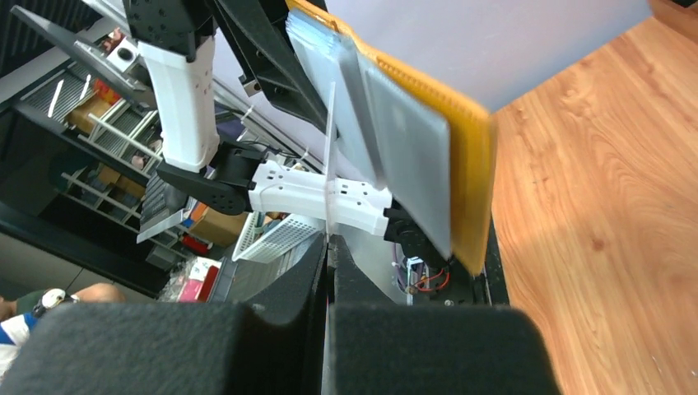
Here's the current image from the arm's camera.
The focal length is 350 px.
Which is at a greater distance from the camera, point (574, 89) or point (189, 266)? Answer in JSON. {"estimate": "point (189, 266)"}
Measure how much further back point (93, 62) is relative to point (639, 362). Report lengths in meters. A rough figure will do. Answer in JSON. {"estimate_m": 0.28}
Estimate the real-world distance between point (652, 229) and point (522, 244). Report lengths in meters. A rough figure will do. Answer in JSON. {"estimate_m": 0.14}
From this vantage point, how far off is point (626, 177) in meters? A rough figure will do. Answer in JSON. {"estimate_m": 0.42}
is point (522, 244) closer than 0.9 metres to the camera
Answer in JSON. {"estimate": true}
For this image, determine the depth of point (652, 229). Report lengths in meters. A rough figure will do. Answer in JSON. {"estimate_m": 0.37}
